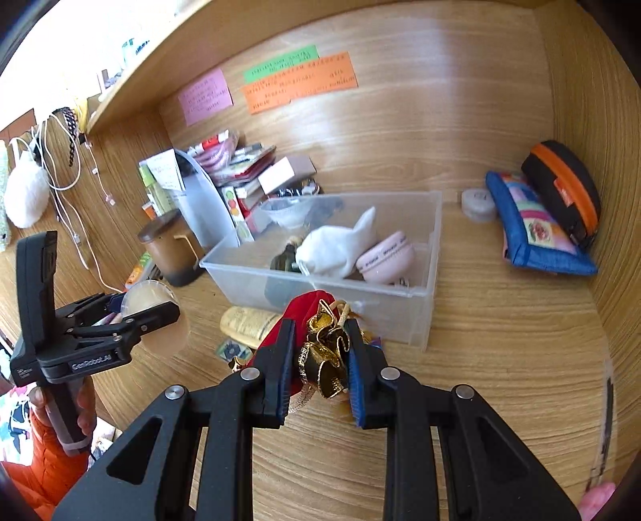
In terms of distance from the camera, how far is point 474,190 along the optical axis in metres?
0.33

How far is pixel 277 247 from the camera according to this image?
1.320ft

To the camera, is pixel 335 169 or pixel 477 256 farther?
pixel 335 169

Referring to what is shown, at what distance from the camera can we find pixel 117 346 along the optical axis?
11.9cm

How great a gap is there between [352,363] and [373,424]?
0.03 m

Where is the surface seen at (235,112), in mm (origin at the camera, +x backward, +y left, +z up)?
(-398, 160, 305)

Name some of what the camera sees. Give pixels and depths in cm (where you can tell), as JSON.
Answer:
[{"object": "red velvet pouch", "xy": [305, 311], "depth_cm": 12.9}, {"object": "clear storage bin", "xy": [431, 249]}]

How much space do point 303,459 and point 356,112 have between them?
44.2 centimetres

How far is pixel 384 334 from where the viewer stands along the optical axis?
0.22 m

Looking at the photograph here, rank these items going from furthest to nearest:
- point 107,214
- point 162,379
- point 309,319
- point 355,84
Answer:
1. point 107,214
2. point 355,84
3. point 162,379
4. point 309,319

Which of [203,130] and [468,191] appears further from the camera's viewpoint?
[203,130]

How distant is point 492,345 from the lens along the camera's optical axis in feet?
0.58

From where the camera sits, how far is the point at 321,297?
0.13 meters

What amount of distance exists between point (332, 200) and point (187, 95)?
1.392 ft

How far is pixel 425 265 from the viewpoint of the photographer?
27.6 cm

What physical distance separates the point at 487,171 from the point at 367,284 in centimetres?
31.1

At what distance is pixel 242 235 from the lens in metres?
0.34

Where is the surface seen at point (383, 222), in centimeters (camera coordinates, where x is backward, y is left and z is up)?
(-31.1, -8.6, 5.9)
